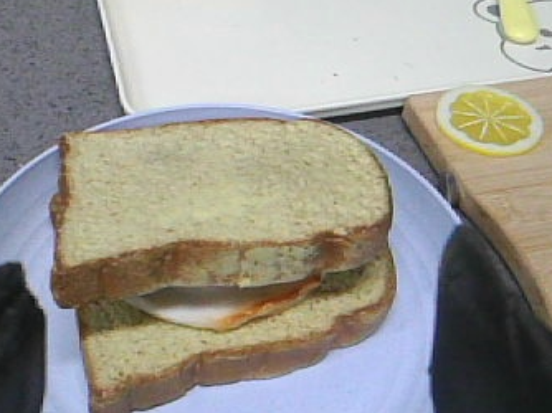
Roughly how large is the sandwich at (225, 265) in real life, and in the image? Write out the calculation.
Physical size ≈ 13.4 cm
Opposite edges: (51, 282), (388, 251)
Size in pixels = sqrt((388 - 51)^2 + (282 - 251)^2) = 338 px
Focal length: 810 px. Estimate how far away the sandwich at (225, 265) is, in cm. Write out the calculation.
Depth = focal length * physical size / size in pixels = 810 * 13.4 / 338 = 32.1 cm
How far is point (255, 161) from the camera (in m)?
0.358
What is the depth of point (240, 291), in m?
0.326
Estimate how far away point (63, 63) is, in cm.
50.3
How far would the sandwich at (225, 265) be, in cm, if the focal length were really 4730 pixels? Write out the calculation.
Depth = focal length * physical size / size in pixels = 4730 * 13.4 / 338 = 187.5 cm
